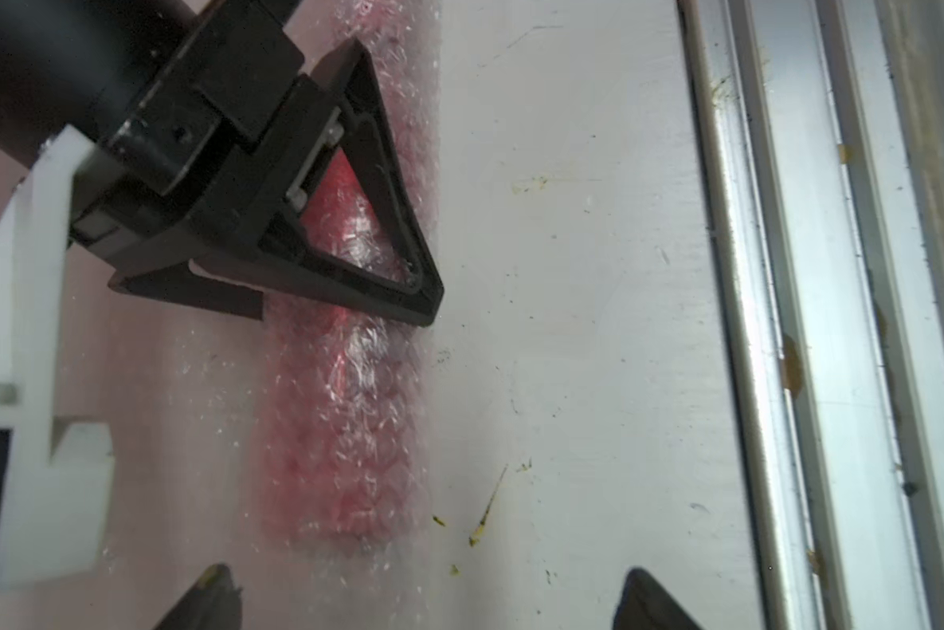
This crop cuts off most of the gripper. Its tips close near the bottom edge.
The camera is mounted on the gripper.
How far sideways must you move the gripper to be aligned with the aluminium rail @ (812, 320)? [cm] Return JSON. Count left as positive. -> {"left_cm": -13.5}
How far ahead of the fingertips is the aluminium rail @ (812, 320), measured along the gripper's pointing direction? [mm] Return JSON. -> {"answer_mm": 97}
